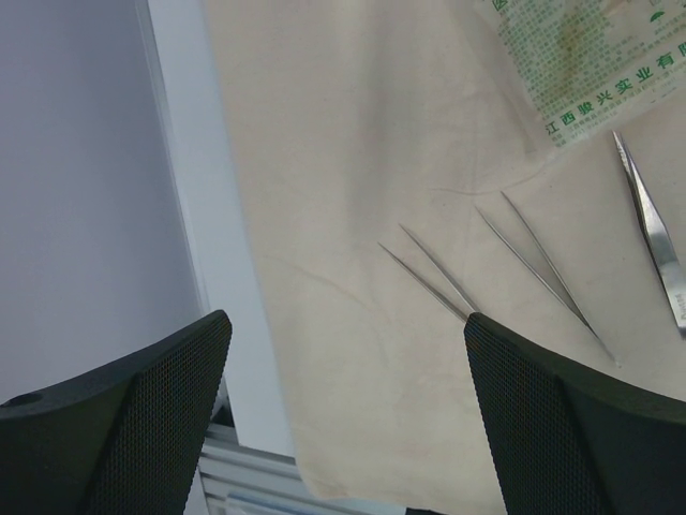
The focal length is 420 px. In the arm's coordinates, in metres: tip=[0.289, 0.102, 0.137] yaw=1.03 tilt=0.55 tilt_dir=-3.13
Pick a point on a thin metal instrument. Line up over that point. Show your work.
Thin metal instrument: pixel (654, 230)
Where the gripper would land: (409, 221)
Offset right in the image ~ 0.129 m
Offset up in the image ~ 0.008 m, after correcting for the viewing angle (in raw pixels, the point is below the landing spot)
Image right, in the arm's axes = (cos(yaw), sin(yaw)) = (cos(1.03), sin(1.03)) = (0.515, 0.857)
Image up, in the arm's axes = (-sin(yaw), cos(yaw)) = (-0.857, 0.515)
Move = offset right * image right + offset up * image up = 0.129 * (0.515, 0.857) + 0.008 * (-0.857, 0.515) = (0.060, 0.115) m
Goal = tip + move = (0.289, 0.102) + (0.060, 0.115) = (0.349, 0.217) m
Distance to move = sqrt(0.060**2 + 0.115**2) = 0.130 m
Already lined up (within 0.02 m)? 0.130 >= 0.02, so no
